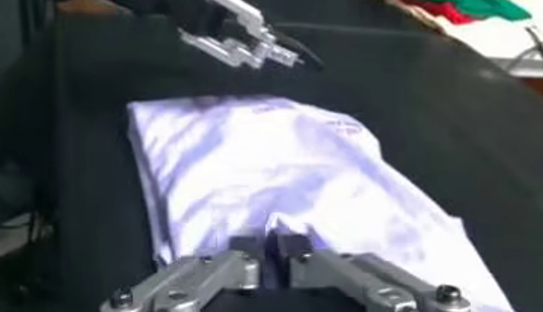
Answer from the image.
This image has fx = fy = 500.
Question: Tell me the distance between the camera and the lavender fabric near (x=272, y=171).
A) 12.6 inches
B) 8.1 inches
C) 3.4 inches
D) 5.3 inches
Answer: A) 12.6 inches

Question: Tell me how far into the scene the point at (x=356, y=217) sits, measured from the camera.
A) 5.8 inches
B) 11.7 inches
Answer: B) 11.7 inches

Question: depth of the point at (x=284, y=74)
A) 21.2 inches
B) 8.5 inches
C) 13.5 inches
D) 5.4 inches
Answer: A) 21.2 inches

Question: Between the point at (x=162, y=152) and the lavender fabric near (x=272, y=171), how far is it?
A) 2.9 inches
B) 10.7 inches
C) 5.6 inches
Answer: A) 2.9 inches

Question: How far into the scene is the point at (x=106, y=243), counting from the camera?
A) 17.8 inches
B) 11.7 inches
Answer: B) 11.7 inches

